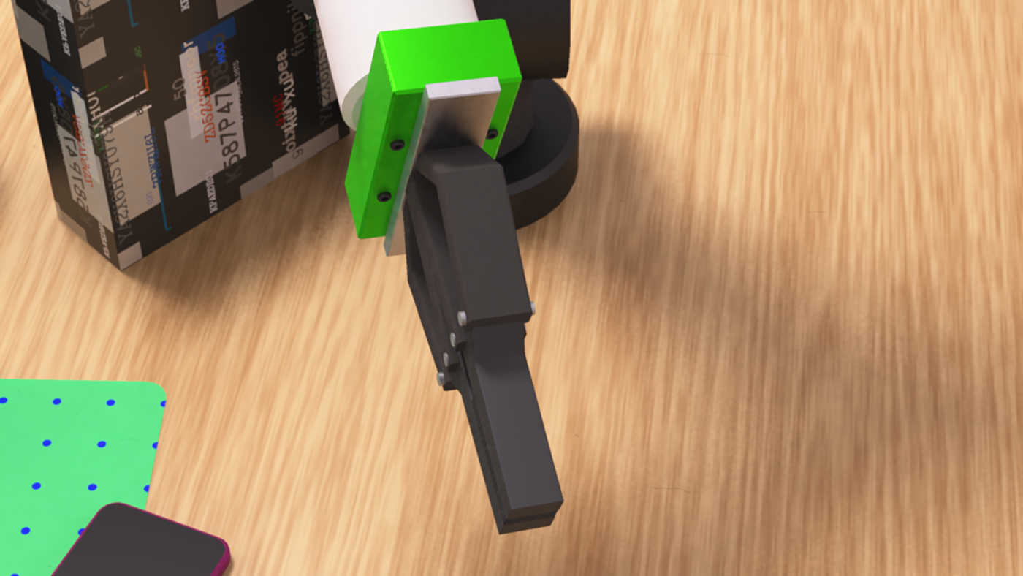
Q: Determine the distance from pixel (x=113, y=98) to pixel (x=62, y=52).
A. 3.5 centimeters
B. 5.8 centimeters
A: A. 3.5 centimeters
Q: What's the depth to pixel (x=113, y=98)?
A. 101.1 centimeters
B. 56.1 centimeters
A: A. 101.1 centimeters
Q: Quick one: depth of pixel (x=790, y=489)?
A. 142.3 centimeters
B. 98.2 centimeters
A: B. 98.2 centimeters
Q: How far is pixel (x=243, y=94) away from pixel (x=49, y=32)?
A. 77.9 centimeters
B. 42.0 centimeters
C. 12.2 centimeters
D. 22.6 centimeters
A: C. 12.2 centimeters
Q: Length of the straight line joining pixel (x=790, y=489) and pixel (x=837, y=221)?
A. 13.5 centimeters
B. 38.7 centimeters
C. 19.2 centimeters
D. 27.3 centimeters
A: C. 19.2 centimeters
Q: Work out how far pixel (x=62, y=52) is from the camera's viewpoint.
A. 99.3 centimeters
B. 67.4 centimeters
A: A. 99.3 centimeters
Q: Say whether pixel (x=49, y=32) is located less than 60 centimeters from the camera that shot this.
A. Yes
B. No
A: B. No
